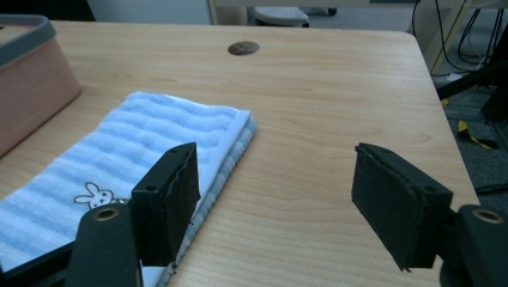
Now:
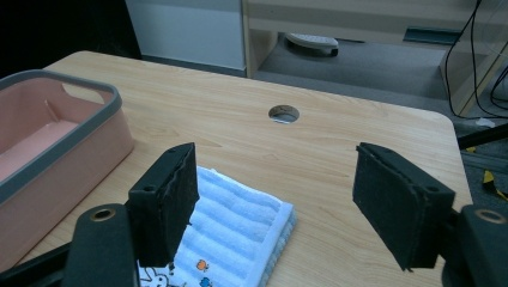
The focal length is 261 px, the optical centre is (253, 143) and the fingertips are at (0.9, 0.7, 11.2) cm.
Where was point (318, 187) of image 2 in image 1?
[280, 101]
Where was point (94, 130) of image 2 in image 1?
[19, 57]
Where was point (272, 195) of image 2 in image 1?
[228, 106]
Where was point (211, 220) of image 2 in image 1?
[162, 137]
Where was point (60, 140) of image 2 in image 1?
out of view
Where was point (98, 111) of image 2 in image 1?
[20, 35]
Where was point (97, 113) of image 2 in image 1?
[19, 36]
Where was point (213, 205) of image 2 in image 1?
[165, 123]
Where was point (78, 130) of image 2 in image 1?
out of view
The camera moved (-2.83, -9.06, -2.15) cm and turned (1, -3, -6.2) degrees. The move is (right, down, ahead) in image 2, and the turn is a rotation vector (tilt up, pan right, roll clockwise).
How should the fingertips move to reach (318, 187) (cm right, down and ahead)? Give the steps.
Same point in image 1: (280, 101)
Lens distortion: small
With the camera's turn undone = (280, 101) rotated by (-1, 3, 6.2) degrees = (298, 109)
Shift in y = 109 - 187 = -78 px
Pixels from centre = 109 - 143 = -34 px
Depth = (focal length × move down - pixels from centre × move ahead) / shift = (261 × (-9.06) - (-34) × (-2.15)) / (-78) = (-2364.66 - 73.1) / (-78) = -2437.76 / (-78) = 31.3 cm
Right of the camera = (x - centre x) × depth / focal length = (318 - 253) × 31.3 / 261 = 7.8 cm
Down from the camera = (y - centre y) × depth / focal length = (187 - 143) × 31.3 / 261 = 5.3 cm
Offset = (right, down, depth) - fingertips = (7.8, 5.3, 31.3) - (0.9, 0.7, 11.2) = (6.9, 4.6, 20.1) cm
Between the fingers? no
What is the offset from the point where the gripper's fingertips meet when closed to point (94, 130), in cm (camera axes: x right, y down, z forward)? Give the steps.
Same point in image 1: (19, 57)
Lens distortion: small
With the camera's turn undone = (19, 57) rotated by (-1, 3, 6.2) degrees = (54, 43)
Shift in y = 43 - 130 = -87 px
Pixels from centre = 43 - 143 = -100 px
Depth = (focal length × move down - pixels from centre × move ahead) / shift = (261 × (-9.06) - (-100) × (-2.15)) / (-87) = (-2364.66 - 215) / (-87) = -2579.66 / (-87) = 29.7 cm
Right of the camera ≈ -18.3 cm
Down from the camera ≈ -1.4 cm
Offset = (right, down, depth) - fingertips = (-18.3, -1.4, 29.7) - (0.9, 0.7, 11.2) = (-19.2, -2.1, 18.5) cm
Between the fingers? no
